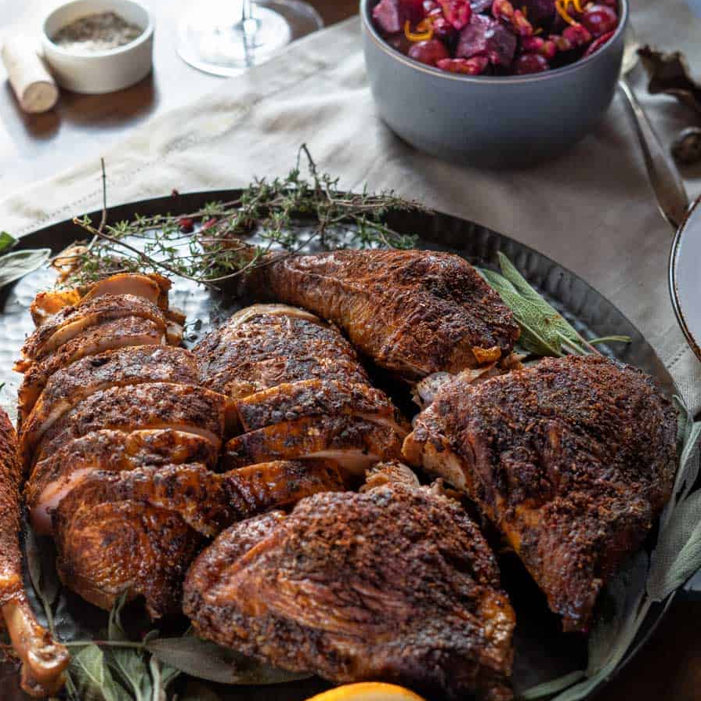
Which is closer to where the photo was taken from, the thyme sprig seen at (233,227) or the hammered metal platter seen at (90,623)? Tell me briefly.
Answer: The hammered metal platter is nearer.
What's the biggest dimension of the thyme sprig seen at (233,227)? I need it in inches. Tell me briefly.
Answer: Roughly 7.2 inches at its longest.
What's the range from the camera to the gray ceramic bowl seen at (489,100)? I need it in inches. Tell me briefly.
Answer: It's about 40.1 inches away.
